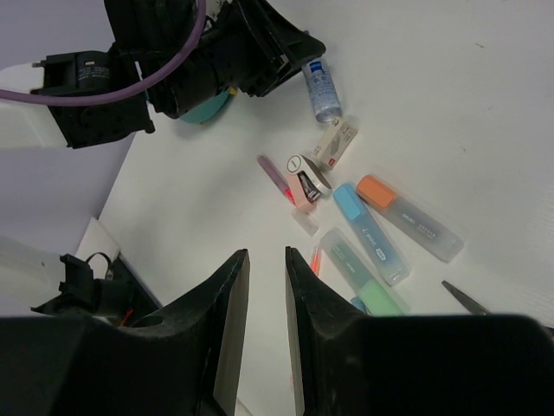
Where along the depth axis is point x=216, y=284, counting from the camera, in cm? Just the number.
10.1

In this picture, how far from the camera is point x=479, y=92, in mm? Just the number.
317

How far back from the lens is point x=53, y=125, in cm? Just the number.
28.8

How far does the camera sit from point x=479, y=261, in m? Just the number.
0.282

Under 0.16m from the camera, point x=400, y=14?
No.

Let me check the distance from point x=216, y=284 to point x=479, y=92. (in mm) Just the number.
326

